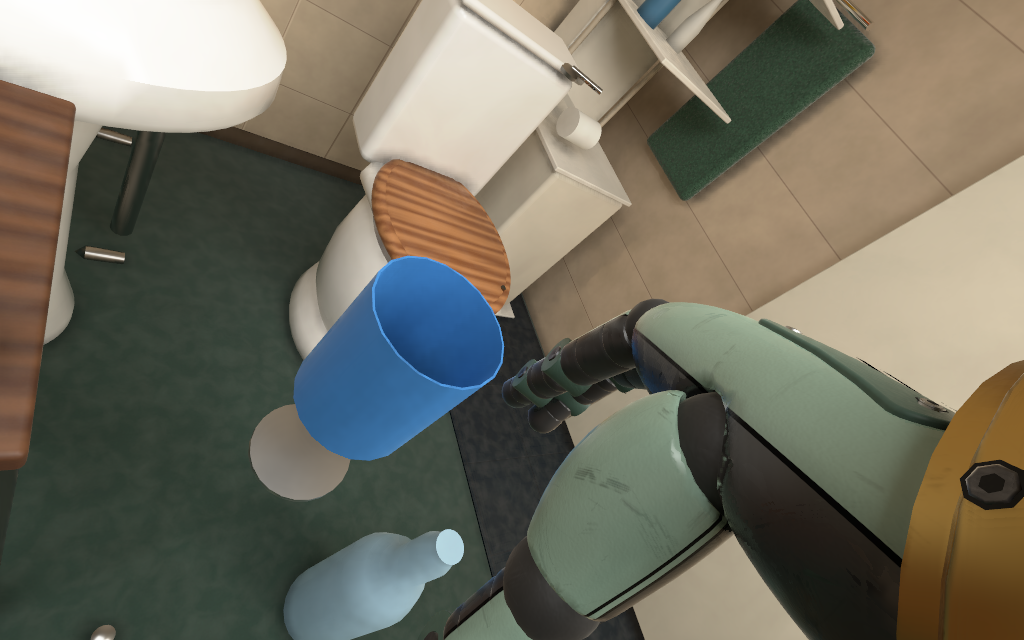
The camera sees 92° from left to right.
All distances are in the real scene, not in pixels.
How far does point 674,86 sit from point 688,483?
2.266 metres

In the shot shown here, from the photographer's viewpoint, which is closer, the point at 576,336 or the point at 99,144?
the point at 99,144

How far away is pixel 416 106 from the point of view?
4.212ft

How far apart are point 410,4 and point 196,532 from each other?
1589 mm

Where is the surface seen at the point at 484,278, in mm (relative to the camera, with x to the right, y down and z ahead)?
(-76, -114, 1369)

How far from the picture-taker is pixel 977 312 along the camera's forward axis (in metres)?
1.226

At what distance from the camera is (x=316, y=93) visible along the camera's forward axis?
1.730 metres

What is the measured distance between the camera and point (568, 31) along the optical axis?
1696 millimetres

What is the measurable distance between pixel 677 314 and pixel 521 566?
57 mm

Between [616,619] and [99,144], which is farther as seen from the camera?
[616,619]

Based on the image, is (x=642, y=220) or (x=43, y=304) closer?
(x=43, y=304)

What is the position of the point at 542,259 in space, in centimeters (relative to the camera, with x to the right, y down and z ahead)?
(12.6, -25.0, 205.5)

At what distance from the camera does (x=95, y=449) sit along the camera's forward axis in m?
1.079

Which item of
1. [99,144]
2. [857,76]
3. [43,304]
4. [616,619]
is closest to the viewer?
[43,304]

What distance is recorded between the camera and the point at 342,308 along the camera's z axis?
1357 millimetres

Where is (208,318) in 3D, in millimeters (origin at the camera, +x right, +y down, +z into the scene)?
(-851, -4, 1395)

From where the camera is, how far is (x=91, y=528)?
100.8 cm

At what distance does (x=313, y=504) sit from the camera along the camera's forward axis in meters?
1.314

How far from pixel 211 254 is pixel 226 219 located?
0.531ft

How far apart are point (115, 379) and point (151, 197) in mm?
604

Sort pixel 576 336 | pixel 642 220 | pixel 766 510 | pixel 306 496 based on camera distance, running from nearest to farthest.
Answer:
pixel 766 510, pixel 306 496, pixel 642 220, pixel 576 336

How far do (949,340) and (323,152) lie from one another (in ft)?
6.861

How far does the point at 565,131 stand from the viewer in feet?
5.424
